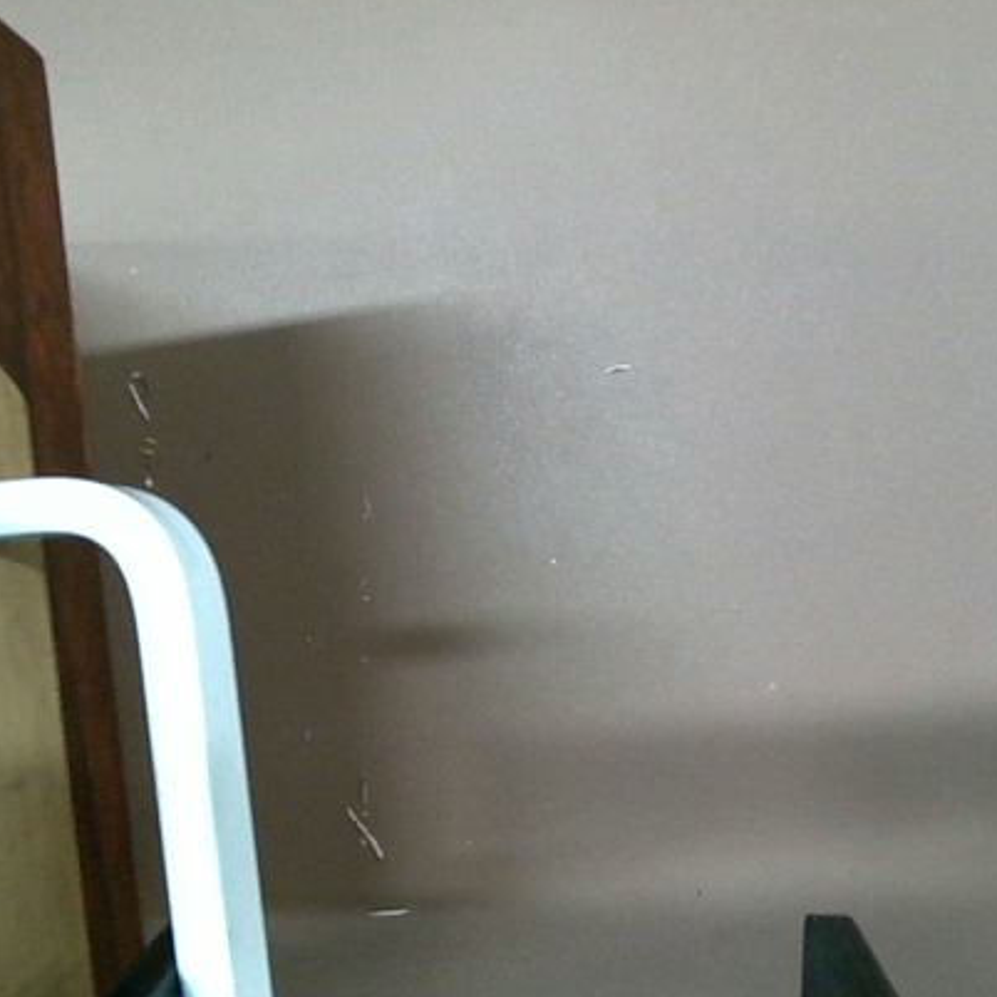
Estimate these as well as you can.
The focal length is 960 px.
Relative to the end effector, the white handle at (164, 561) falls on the left.
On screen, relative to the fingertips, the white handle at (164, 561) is higher.
